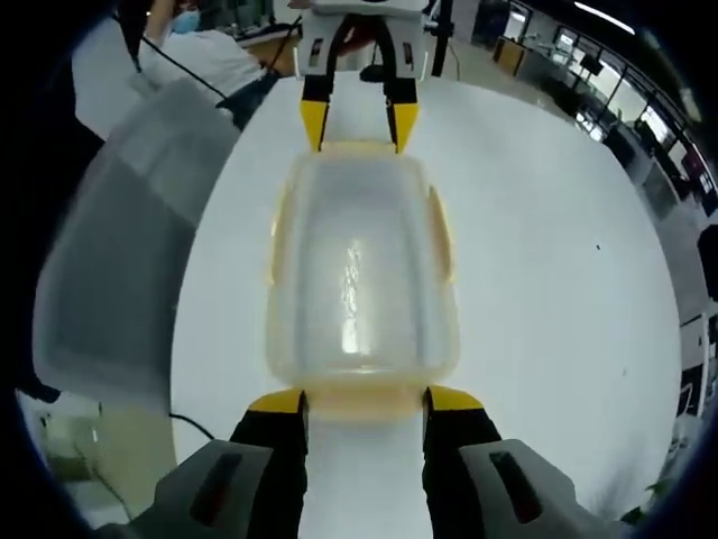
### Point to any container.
(359, 281)

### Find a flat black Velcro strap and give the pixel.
no flat black Velcro strap in this image

